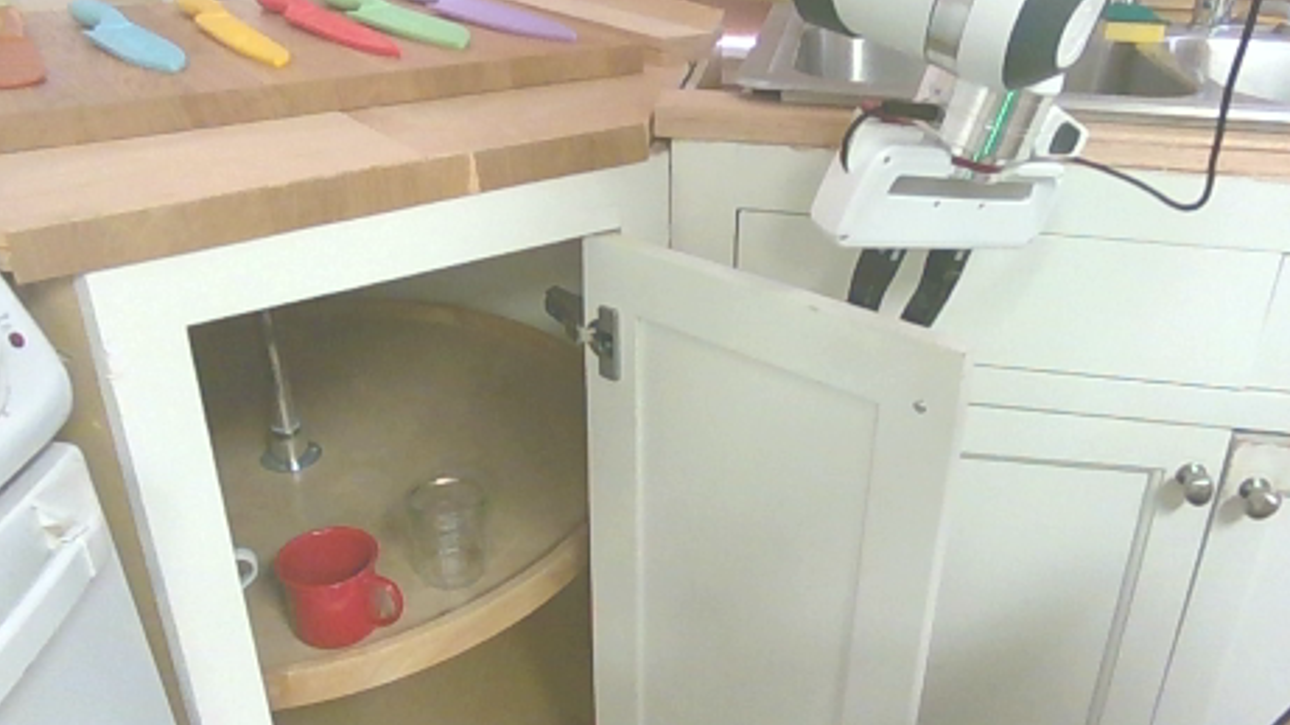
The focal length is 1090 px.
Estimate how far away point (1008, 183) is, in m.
0.76
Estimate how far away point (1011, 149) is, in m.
0.70
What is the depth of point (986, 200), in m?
0.75
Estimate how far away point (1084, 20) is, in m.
0.58
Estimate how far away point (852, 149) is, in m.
0.68
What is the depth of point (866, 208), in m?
0.70
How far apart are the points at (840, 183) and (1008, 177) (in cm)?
13.9
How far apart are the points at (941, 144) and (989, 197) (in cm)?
7.3
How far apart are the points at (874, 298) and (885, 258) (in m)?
0.03
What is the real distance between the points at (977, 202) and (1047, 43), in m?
0.18
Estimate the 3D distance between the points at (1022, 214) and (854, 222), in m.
0.15
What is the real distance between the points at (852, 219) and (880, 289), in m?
0.08
